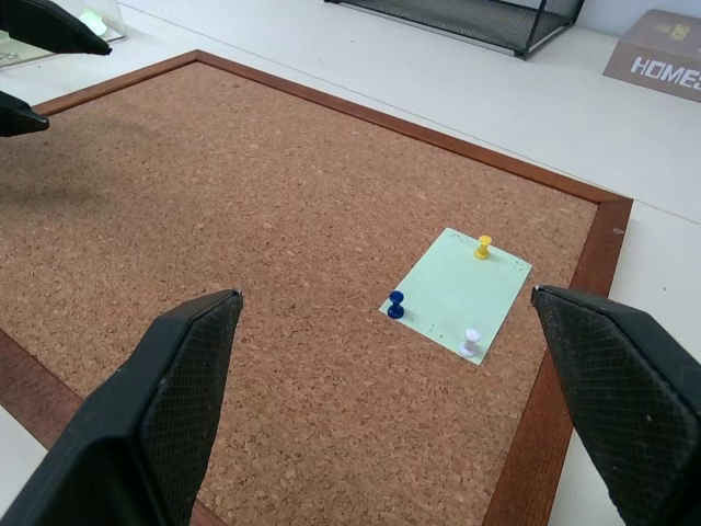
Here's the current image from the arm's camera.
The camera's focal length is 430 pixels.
> Estimate the rectangular green note's real width, not how big it looks in the image. Give it in centimeters.
Approx. 5.0 cm
> In the actual world, the rectangular green note located at (456, 293) is how far from the blue pushpin located at (395, 311) in centimeters?
Approx. 3.5 cm
